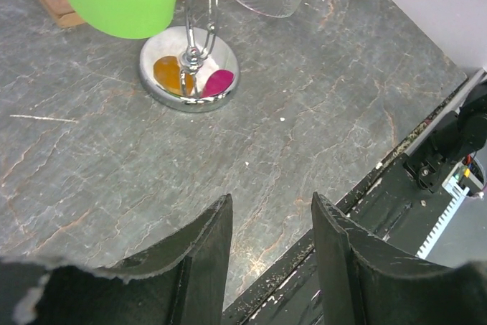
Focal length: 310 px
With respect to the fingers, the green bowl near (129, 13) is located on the left.
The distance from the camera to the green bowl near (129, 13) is 233 mm.
